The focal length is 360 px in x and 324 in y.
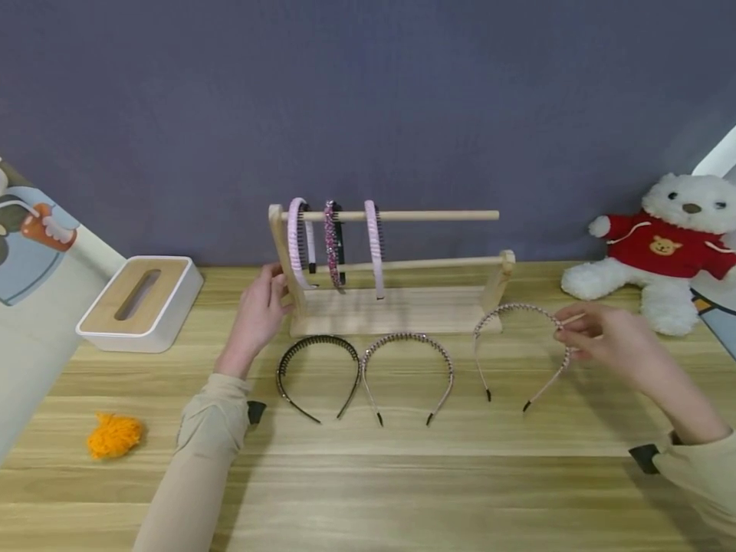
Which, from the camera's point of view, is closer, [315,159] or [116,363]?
[315,159]

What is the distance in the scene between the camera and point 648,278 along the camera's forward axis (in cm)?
60.2

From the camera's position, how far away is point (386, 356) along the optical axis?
538 mm

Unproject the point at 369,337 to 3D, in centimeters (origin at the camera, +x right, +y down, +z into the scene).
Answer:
(0.2, 10.6, 55.9)

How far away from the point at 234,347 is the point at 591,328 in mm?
427

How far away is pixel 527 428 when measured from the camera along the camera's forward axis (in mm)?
468

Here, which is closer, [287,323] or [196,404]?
[196,404]

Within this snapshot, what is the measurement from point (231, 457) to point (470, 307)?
0.41 meters

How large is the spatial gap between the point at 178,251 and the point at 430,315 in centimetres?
46.3

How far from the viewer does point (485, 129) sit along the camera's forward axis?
0.43 meters

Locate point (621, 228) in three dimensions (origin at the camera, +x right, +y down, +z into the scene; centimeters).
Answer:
(42.0, -8.7, 60.3)

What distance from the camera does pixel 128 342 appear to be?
519 mm

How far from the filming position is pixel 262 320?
0.43 m

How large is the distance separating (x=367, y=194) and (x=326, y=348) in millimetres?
264

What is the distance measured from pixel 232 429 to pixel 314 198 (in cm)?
33.7

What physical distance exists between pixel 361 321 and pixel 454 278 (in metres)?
0.20

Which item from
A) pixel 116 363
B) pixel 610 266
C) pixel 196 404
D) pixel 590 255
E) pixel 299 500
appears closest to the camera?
pixel 196 404

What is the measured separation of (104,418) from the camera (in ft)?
1.49

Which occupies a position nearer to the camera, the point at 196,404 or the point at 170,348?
the point at 196,404

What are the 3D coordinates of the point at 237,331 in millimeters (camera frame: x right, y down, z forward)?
(-156, 73, 424)

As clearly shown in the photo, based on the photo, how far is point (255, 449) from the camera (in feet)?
1.48

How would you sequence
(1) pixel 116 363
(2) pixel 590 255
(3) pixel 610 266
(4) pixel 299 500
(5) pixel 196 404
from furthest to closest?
(2) pixel 590 255 > (3) pixel 610 266 > (1) pixel 116 363 > (4) pixel 299 500 > (5) pixel 196 404

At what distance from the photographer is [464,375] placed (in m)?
0.51
